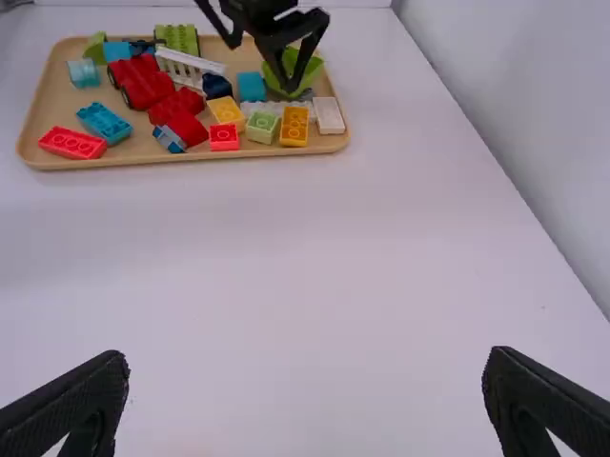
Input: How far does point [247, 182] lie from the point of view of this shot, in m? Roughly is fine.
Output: 0.42 m.
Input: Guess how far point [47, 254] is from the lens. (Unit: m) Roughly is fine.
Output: 0.35 m.
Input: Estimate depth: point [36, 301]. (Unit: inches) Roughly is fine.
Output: 13 in.
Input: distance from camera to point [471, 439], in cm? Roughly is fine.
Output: 29 cm.
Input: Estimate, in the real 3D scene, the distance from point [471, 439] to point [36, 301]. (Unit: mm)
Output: 378 mm.
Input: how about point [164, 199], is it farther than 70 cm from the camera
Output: No.
